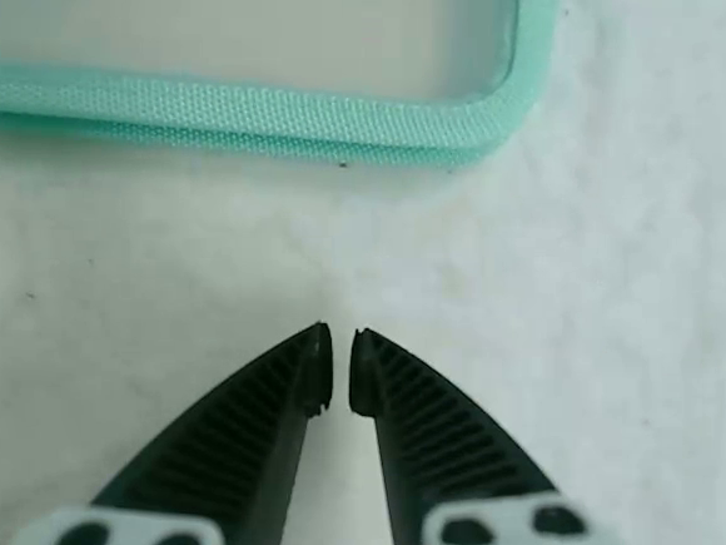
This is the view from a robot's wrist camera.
Query: which one closer to camera, the surface at x=566, y=124 or the surface at x=429, y=533?
Result: The surface at x=429, y=533.
Query: Give the depth of the surface at x=333, y=191 relative to the camera. (Unit: centimetres) A rough figure will do.
Result: 17 cm.
Query: Figure out whether the surface at x=258, y=40 or the surface at x=567, y=513 is nearer the camera.
Result: The surface at x=567, y=513.
